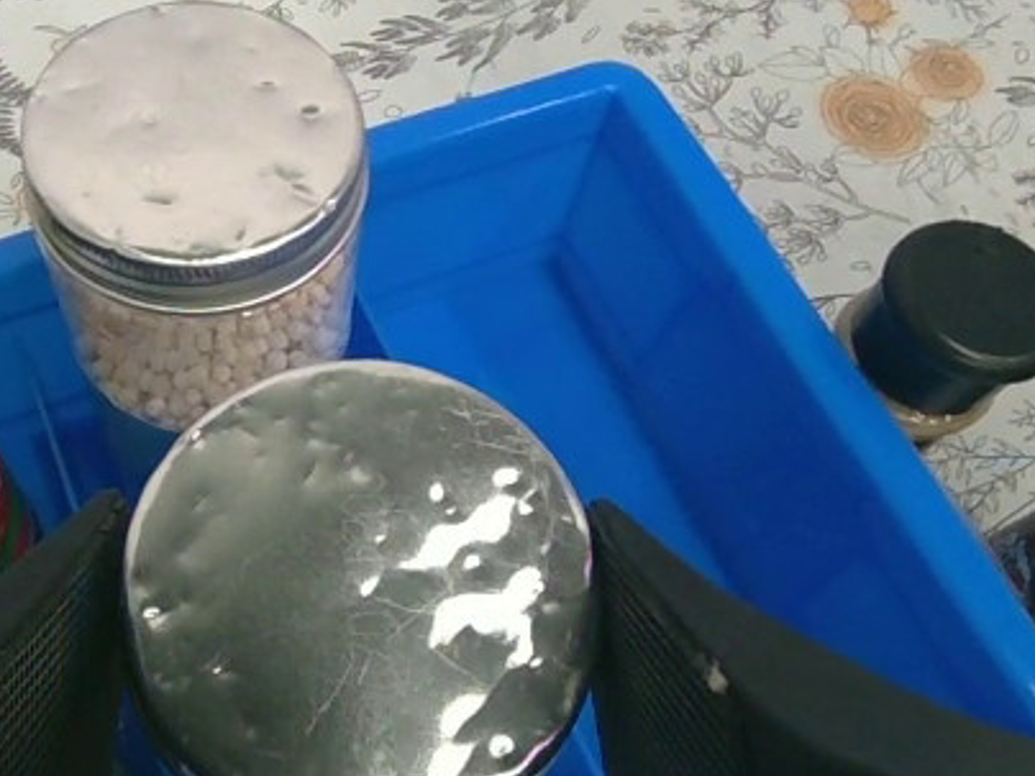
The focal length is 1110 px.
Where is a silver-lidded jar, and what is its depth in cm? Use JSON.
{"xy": [357, 533], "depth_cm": 12.9}
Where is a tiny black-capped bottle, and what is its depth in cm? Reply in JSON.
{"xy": [954, 331], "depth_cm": 23.5}
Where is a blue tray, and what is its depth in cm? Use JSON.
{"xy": [577, 280], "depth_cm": 34.3}
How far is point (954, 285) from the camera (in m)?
0.24
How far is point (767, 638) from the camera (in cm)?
9.7
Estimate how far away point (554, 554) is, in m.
0.13
